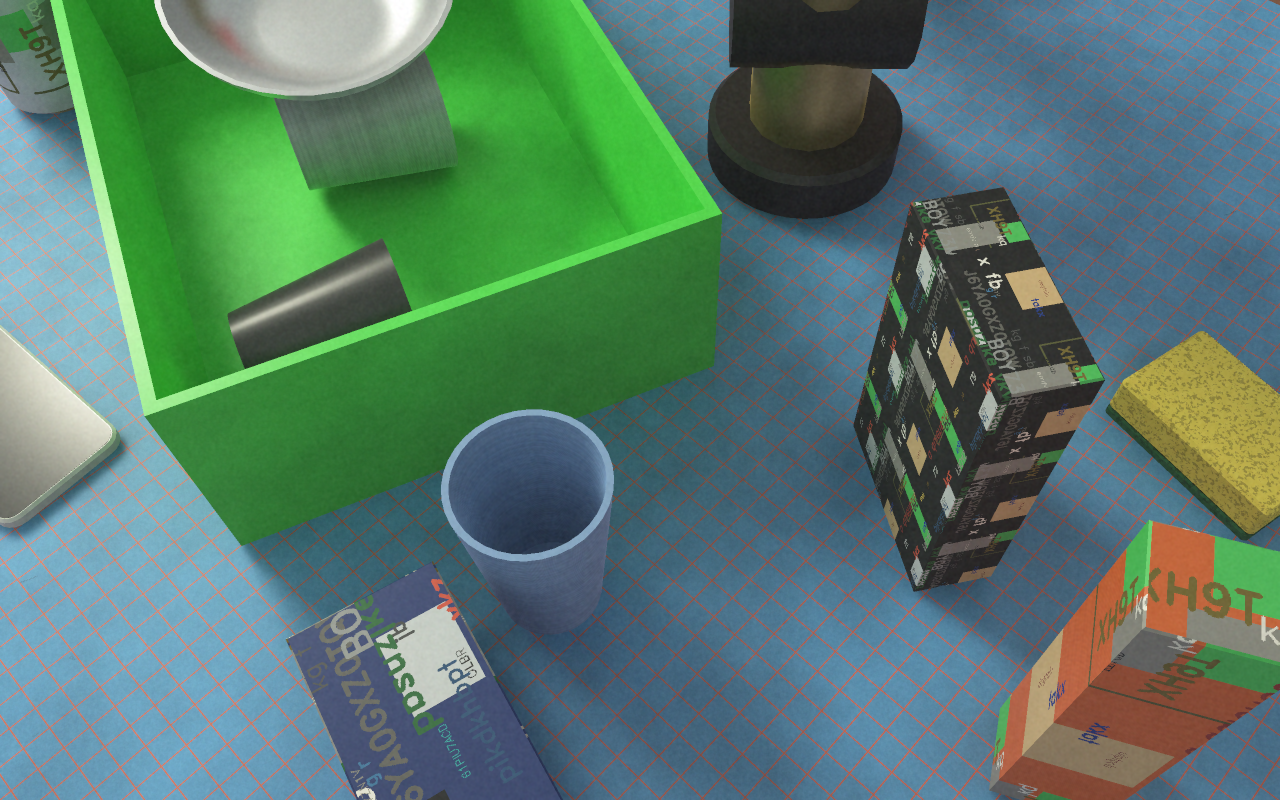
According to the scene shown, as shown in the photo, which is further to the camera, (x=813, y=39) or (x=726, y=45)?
(x=726, y=45)

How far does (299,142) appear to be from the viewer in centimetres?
61.3

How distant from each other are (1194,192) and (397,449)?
0.49m

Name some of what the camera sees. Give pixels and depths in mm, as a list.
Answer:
- sponge (1208, 429): 535 mm

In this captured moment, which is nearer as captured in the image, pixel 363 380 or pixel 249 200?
pixel 363 380

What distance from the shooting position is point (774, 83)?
60.8 cm

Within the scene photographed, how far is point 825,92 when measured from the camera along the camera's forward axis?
23.69 inches

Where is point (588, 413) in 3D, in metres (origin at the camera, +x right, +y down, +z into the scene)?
(-0.027, 0.007, 0.583)

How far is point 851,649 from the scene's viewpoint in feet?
1.67

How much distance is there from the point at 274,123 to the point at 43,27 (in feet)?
0.47

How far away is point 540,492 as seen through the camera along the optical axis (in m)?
0.51

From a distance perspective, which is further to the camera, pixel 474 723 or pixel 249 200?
pixel 249 200

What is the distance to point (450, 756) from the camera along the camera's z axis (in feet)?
1.35

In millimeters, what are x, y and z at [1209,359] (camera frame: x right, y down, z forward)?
(288, -21, 557)

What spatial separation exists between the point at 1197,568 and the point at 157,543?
462mm

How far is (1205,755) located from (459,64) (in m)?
0.58

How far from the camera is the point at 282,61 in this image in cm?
61.3

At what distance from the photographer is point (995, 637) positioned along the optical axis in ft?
1.67
